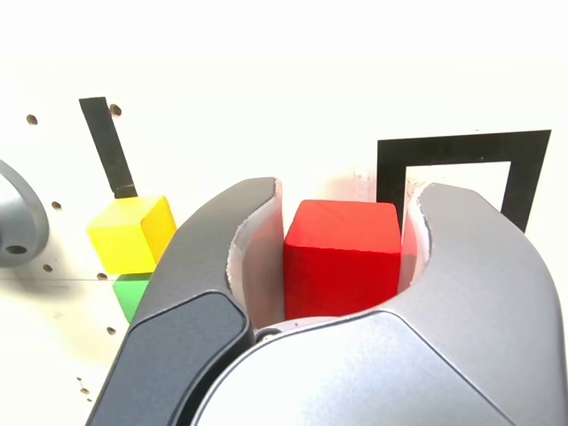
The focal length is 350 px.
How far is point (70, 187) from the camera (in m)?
0.259
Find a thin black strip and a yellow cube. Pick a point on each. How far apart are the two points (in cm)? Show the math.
Thin black strip: at (95, 108), depth ≈ 22.8 cm
Yellow cube: at (130, 234), depth ≈ 22.2 cm
Offset across the image ≈ 8.7 cm
Depth offset = 22.8 - 22.2 = 0.6 cm
Straight-line distance = √(offset across the image² + depth offset²) = √(8.7² + 0.6²) = 8.7 cm
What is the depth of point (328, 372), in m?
0.054
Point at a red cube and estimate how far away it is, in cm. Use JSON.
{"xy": [334, 280], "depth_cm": 11.9}
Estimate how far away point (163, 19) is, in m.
0.198
